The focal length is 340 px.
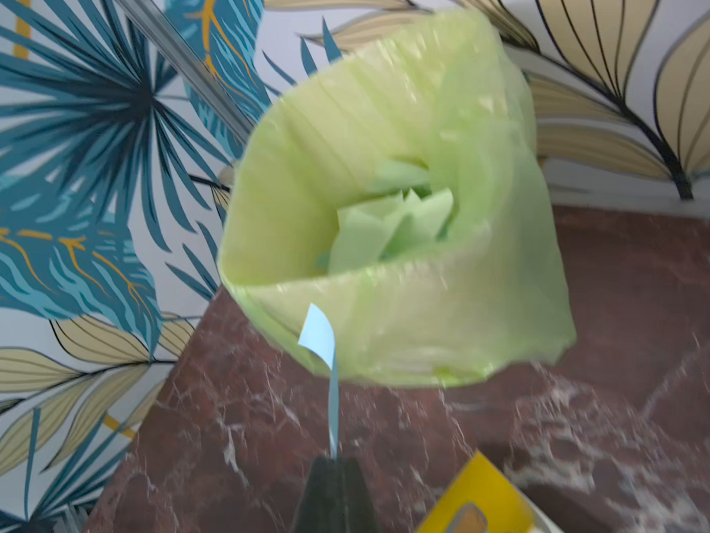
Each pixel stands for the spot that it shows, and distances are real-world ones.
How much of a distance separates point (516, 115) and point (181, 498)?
603 millimetres

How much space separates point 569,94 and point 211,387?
0.606 meters

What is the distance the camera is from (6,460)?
49.9cm

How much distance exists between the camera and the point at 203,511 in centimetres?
46.2

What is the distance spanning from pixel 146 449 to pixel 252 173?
0.525 metres

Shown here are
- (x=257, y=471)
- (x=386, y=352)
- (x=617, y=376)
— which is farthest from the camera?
(x=257, y=471)

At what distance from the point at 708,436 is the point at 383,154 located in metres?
0.357

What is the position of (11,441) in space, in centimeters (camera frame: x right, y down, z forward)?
(-53.9, 25.6, 49.9)

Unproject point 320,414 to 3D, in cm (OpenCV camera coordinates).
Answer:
(-4.8, 18.4, 45.3)

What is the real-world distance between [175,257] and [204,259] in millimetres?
62

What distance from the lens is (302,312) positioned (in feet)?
0.718

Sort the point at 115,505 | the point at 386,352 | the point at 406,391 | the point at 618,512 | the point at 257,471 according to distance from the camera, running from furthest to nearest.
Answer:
the point at 115,505
the point at 257,471
the point at 406,391
the point at 618,512
the point at 386,352

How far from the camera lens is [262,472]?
45.1cm

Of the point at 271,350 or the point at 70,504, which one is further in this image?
the point at 70,504

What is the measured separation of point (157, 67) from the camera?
564 millimetres

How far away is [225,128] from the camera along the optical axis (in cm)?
68.1

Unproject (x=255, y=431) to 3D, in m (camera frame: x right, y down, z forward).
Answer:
(-0.146, 0.223, 0.485)

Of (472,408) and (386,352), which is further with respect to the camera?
(472,408)

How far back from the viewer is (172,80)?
586 mm

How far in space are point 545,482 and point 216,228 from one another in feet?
2.158

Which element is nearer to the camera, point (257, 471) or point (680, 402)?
point (680, 402)

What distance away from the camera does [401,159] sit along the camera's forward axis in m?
0.366

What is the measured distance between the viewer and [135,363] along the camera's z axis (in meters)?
0.628
